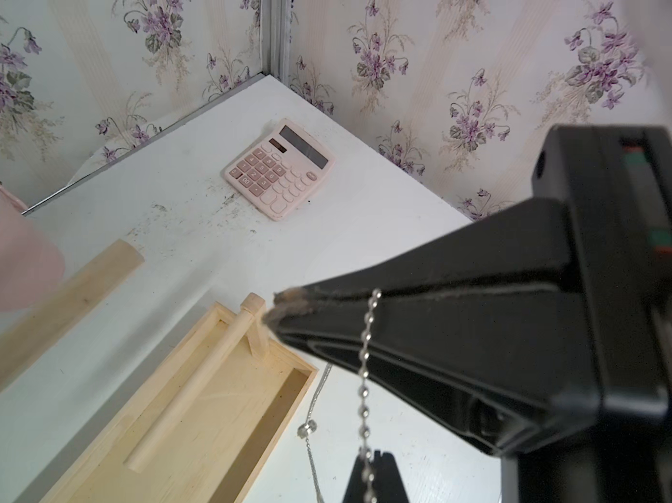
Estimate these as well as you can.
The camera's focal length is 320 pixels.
(1) What distance separates the pink calculator from the camera? (in cm) Tell me briefly.
Solution: 52.9 cm.
(2) Looking at the picture, what's the actual width of the pink calculator? (in cm) Tell me briefly.
Solution: Around 15.1 cm across.
